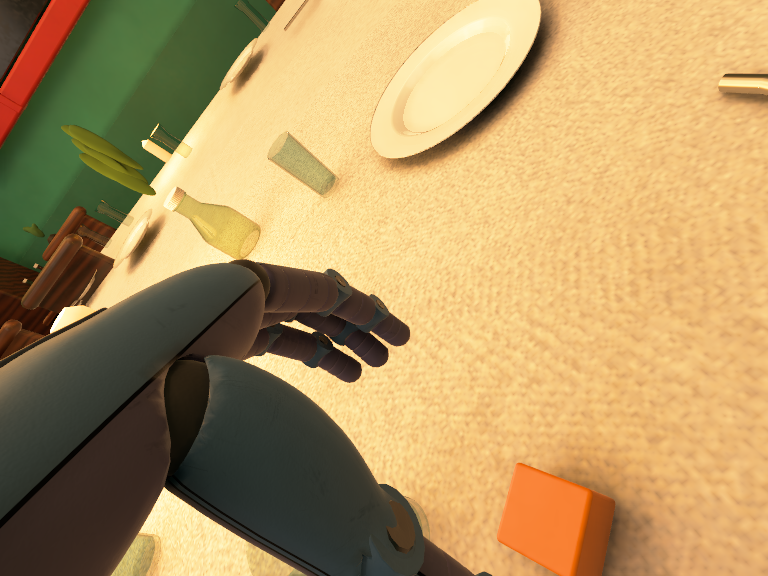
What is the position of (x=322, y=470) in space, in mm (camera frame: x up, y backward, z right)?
(-37, -86, -13)

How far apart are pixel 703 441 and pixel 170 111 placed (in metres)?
3.337

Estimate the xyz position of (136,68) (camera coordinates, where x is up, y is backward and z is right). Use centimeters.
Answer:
(140.6, -269.6, -158.6)

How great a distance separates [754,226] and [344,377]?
0.295 meters

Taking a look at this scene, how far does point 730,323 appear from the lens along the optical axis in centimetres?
27.2

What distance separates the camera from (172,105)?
284.0 centimetres

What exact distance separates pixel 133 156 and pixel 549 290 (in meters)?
3.325

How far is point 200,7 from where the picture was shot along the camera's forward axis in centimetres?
259.1

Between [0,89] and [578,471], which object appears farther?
[0,89]

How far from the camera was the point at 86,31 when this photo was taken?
8.260ft

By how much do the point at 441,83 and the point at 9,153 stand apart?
3.323m

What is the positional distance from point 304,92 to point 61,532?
1256 mm

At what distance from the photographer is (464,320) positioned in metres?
0.420

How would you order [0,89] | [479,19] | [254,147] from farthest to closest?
[0,89] → [254,147] → [479,19]

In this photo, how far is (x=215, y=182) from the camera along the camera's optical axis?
1.383 metres

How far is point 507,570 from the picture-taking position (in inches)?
11.58

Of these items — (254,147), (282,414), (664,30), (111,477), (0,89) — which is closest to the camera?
(111,477)

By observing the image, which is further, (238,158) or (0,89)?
(0,89)

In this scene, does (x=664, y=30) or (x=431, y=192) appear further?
(x=431, y=192)

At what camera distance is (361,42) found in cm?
102.4

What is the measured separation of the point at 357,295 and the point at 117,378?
0.422 feet

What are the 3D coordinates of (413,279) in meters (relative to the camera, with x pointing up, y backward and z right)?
(0.010, -0.500, 0.035)

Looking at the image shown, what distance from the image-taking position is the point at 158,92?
2.773 metres
